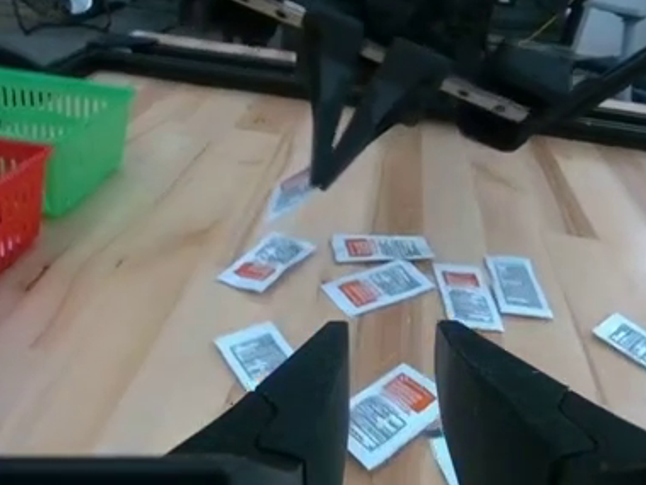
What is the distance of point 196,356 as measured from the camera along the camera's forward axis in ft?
0.865

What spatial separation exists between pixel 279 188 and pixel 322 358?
13.22 inches

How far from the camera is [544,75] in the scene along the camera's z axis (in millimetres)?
252

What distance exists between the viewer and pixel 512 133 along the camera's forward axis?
0.284m

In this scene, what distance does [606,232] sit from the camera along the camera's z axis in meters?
0.404

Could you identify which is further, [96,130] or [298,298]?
[96,130]

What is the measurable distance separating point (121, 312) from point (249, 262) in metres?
0.079

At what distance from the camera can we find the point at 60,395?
237 mm

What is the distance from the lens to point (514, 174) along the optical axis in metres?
0.482

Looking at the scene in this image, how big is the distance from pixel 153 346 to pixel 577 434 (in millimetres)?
235

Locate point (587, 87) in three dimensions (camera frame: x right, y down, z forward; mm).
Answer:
(268, -157, 547)

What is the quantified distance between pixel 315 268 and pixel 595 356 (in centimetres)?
16.4

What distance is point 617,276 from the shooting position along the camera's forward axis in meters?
0.355

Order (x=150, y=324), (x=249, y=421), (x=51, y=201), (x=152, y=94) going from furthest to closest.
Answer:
1. (x=152, y=94)
2. (x=51, y=201)
3. (x=150, y=324)
4. (x=249, y=421)

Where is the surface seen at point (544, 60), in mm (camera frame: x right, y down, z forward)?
(105, -86, 257)

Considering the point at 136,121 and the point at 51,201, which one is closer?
the point at 51,201

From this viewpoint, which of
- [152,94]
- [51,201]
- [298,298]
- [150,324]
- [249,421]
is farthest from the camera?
[152,94]

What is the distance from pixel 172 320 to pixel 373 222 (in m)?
0.161

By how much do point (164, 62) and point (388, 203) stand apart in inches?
13.31

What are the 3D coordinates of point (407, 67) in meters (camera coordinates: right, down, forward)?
(0.039, -0.080, 0.253)

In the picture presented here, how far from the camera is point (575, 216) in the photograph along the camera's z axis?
421 mm

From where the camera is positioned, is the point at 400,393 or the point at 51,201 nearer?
the point at 400,393

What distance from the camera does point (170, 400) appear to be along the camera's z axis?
0.239 meters
